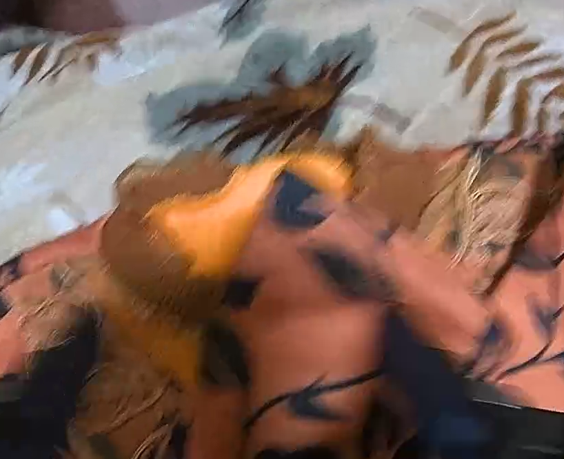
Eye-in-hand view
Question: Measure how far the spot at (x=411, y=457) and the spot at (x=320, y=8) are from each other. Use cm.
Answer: Straight line: 28.2 cm.

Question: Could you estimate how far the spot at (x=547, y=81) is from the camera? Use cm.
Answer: Approximately 22.1 cm.

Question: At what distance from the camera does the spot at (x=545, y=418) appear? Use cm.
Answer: Close to 7.2 cm.

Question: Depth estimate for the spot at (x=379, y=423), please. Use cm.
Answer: Close to 11.3 cm.

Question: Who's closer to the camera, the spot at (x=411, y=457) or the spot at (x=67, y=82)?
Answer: The spot at (x=411, y=457) is closer to the camera.

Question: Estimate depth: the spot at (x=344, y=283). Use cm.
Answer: Looks like 11.4 cm.

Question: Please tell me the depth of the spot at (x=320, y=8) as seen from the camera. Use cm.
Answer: That's 27.7 cm.

